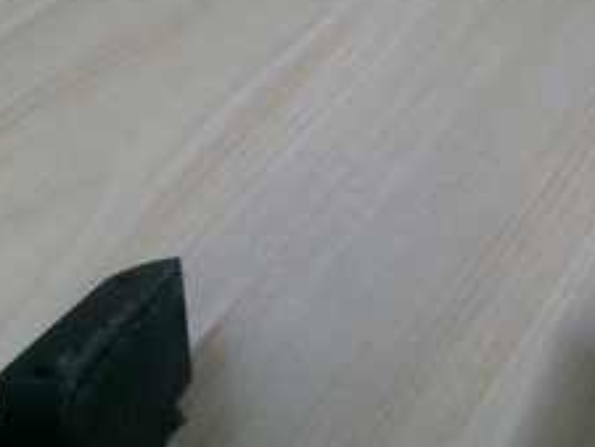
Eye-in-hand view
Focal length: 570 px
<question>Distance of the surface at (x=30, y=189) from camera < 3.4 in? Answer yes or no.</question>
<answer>no</answer>
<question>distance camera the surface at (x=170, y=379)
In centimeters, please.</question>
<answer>8.3 cm from the camera.</answer>
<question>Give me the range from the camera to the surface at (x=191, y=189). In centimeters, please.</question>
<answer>12.5 cm from the camera.</answer>
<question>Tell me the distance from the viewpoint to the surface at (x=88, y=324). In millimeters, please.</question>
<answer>Somewhere near 71 mm.</answer>
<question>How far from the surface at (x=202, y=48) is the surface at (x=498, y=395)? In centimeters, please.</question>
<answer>About 10.6 cm apart.</answer>
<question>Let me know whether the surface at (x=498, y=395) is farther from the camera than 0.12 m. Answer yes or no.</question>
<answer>no</answer>
